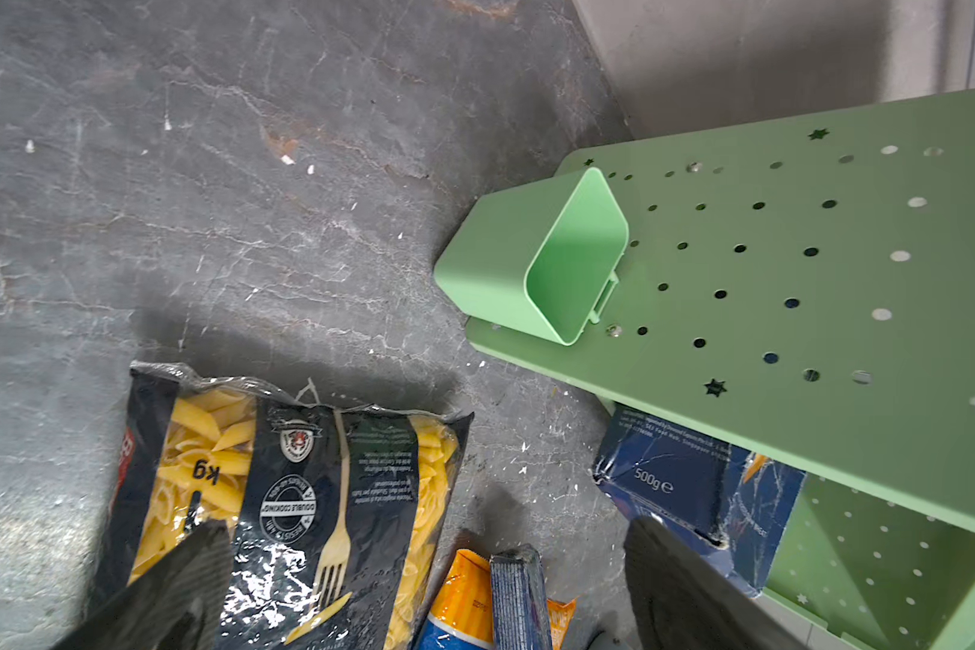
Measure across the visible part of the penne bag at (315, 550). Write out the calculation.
Real size ≈ 18.8 cm
Edge pixels: (109, 514), (428, 571)
Apparent size = sqrt((428 - 109)^2 + (571 - 514)^2) = 324 px
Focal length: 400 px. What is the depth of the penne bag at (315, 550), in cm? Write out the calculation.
Depth = focal length * real size / apparent size = 400 * 18.8 / 324 = 23.2 cm
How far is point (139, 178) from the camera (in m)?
0.196
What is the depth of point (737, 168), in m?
0.255
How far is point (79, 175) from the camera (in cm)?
18.3
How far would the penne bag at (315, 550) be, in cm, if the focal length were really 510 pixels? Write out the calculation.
Depth = focal length * real size / apparent size = 510 * 18.8 / 324 = 29.6 cm
